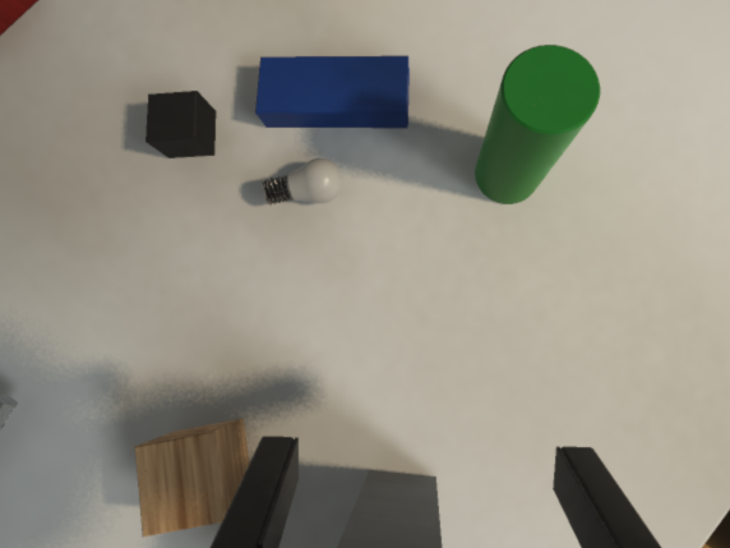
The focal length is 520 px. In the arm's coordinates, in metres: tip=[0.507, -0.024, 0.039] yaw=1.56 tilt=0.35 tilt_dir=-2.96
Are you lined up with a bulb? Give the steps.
Bulb: at (305, 184)
Going straight down, the gripper lands at: (425, 409)
Error right in the image ≈ -0.053 m
Error up in the image ≈ 0.092 m
Image right, in the arm's axes = (cos(yaw), sin(yaw)) = (cos(1.56), sin(1.56)) = (0.011, 1.000)
Image up, in the arm's axes = (-sin(yaw), cos(yaw)) = (-1.000, 0.011)
Move = error right * image right + error up * image up = -0.053 * (0.011, 1.000) + 0.092 * (-1.000, 0.011) = (-0.093, -0.052) m
Target = tip + move = (0.507, -0.024) + (-0.093, -0.052) = (0.414, -0.076) m
Distance to move = sqrt((-0.093)^2 + (-0.052)^2) = 0.107 m
Lined up (within 0.02 m)? 0.107 >= 0.02, so no
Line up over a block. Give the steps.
Block: at (190, 475)
Going straight down, the gripper lands at: (425, 409)
Error right in the image ≈ -0.086 m
Error up in the image ≈ -0.023 m
Image right, in the arm's axes = (cos(yaw), sin(yaw)) = (cos(1.56), sin(1.56)) = (0.011, 1.000)
Image up, in the arm's axes = (-sin(yaw), cos(yaw)) = (-1.000, 0.011)
Move = error right * image right + error up * image up = -0.086 * (0.011, 1.000) + (-0.023) * (-1.000, 0.011) = (0.022, -0.086) m
Target = tip + move = (0.507, -0.024) + (0.022, -0.086) = (0.529, -0.110) m
Distance to move = sqrt(0.022^2 + (-0.086)^2) = 0.089 m
Lined up before moving (within 0.02 m)? 0.089 >= 0.02, so no
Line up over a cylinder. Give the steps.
Cylinder: at (535, 120)
Going straight down, the gripper lands at: (425, 409)
Error right in the image ≈ 0.030 m
Error up in the image ≈ 0.092 m
Image right, in the arm's axes = (cos(yaw), sin(yaw)) = (cos(1.56), sin(1.56)) = (0.011, 1.000)
Image up, in the arm's axes = (-sin(yaw), cos(yaw)) = (-1.000, 0.011)
Move = error right * image right + error up * image up = 0.030 * (0.011, 1.000) + 0.092 * (-1.000, 0.011) = (-0.092, 0.031) m
Target = tip + move = (0.507, -0.024) + (-0.092, 0.031) = (0.415, 0.007) m
Distance to move = sqrt((-0.092)^2 + 0.031^2) = 0.097 m
Lined up before moving (within 0.02 m)? 0.097 >= 0.02, so no
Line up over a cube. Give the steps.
Cube: at (180, 124)
Going straight down, the gripper lands at: (425, 409)
Error right in the image ≈ -0.109 m
Error up in the image ≈ 0.118 m
Image right, in the arm's axes = (cos(yaw), sin(yaw)) = (cos(1.56), sin(1.56)) = (0.011, 1.000)
Image up, in the arm's axes = (-sin(yaw), cos(yaw)) = (-1.000, 0.011)
Move = error right * image right + error up * image up = -0.109 * (0.011, 1.000) + 0.118 * (-1.000, 0.011) = (-0.119, -0.108) m
Target = tip + move = (0.507, -0.024) + (-0.119, -0.108) = (0.388, -0.132) m
Distance to move = sqrt((-0.119)^2 + (-0.108)^2) = 0.161 m
Lined up before moving (within 0.02 m)? 0.161 >= 0.02, so no
